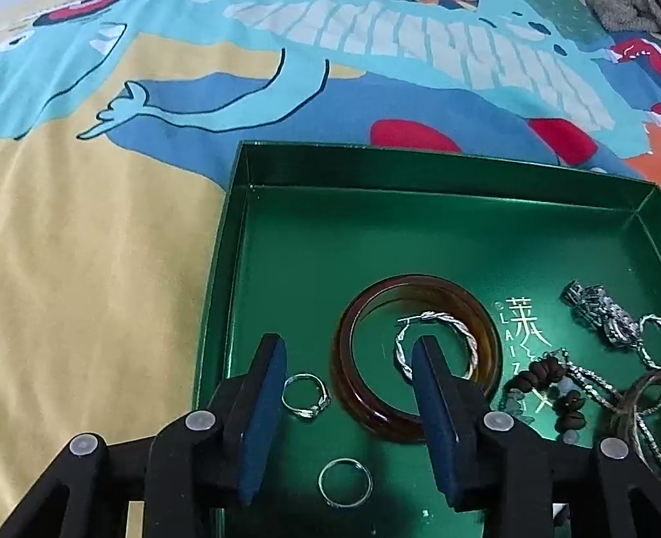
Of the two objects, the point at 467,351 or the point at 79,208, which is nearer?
the point at 467,351

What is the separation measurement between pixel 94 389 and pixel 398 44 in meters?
0.381

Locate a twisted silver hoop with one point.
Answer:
(470,338)

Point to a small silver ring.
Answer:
(304, 397)

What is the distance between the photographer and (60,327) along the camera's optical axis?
165 millimetres

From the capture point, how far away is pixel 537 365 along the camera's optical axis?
6.48 inches

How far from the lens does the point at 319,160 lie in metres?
0.212

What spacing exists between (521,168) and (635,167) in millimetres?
160

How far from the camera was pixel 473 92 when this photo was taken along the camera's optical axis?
29.9 centimetres

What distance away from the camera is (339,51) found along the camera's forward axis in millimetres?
332

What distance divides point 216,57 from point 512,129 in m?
0.269

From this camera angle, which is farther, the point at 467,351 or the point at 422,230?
the point at 422,230

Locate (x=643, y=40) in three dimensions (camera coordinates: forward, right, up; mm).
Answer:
(397, 487, 347)

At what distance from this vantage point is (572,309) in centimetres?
19.3

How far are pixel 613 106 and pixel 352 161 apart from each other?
357 mm

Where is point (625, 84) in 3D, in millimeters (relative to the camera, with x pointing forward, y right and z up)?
(376, 387, 236)

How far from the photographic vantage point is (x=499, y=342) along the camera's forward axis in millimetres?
167

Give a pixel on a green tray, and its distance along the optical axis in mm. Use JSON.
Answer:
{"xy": [275, 253], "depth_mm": 202}

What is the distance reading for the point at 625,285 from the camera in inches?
8.09

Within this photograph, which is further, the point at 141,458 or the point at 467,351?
the point at 467,351
